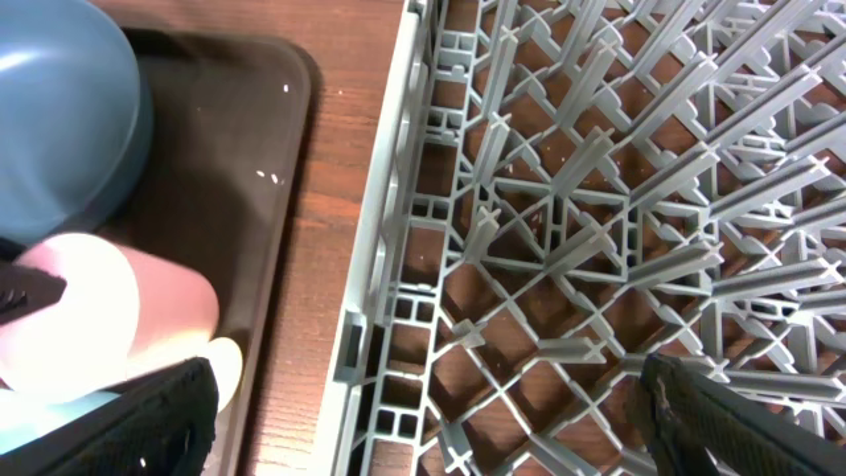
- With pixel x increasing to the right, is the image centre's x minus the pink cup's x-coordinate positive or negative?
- positive
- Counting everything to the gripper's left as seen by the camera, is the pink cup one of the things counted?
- yes
